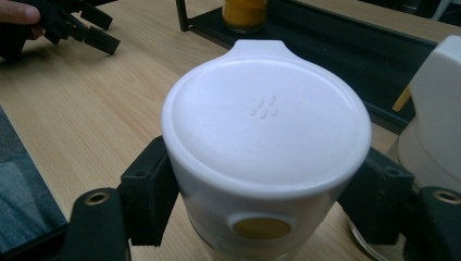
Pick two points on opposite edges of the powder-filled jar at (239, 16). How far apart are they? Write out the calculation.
Real size ≈ 6.1 cm
Edges: (223, 16), (265, 16)
Apparent size = 265 - 223 = 42 px
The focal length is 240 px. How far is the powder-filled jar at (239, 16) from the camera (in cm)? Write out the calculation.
Distance = focal length · real size / apparent size = 240 · 6.1 / 42 = 34.9 cm
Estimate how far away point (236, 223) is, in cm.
6.5
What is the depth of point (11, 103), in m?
0.26
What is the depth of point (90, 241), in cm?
4.9
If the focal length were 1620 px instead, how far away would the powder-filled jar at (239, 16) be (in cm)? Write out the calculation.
Distance = focal length · real size / apparent size = 1620 · 6.1 / 42 = 235.3 cm
